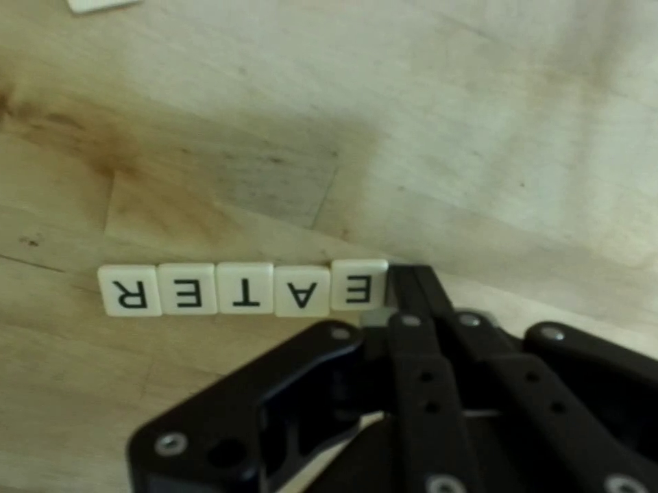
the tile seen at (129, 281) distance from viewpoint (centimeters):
16
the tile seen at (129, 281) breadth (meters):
0.02
